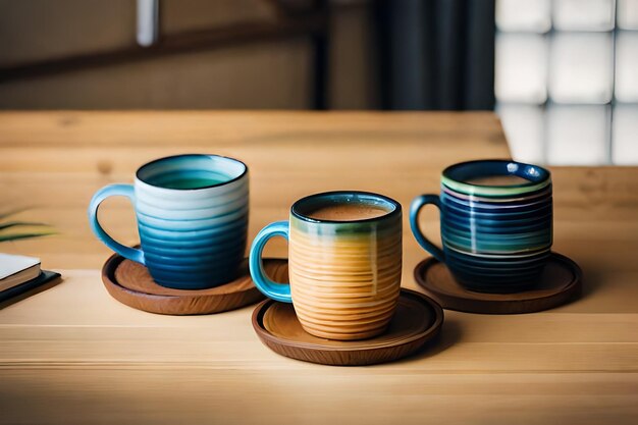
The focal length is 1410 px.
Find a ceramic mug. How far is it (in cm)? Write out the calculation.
Position in the image: (184, 218)
Edge pixels: (89, 214), (246, 222)
Span in the image = √((246 - 89)² + (222 - 214)²) = 157 px
Real span ≈ 12.5 cm
Depth = focal length × real span / span in the image = 1410 × 12.5 / 157 = 112.3 cm
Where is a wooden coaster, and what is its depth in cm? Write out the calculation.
Position in the image: (351, 353)
Edge pixels: (259, 336), (438, 330)
Span in the image = √((438 - 259)² + (336 - 330)²) = 179 px
Real span ≈ 13.1 cm
Depth = focal length × real span / span in the image = 1410 × 13.1 / 179 = 103.2 cm
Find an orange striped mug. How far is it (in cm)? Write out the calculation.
Position in the image: (338, 263)
Edge pixels: (336, 338), (340, 192)
Span in the image = √((340 - 336)² + (338 - 192)²) = 146 px
Real span ≈ 10.5 cm
Depth = focal length × real span / span in the image = 1410 × 10.5 / 146 = 101.4 cm
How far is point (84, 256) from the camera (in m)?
1.257
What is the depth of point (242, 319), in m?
1.098
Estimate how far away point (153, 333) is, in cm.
107.2
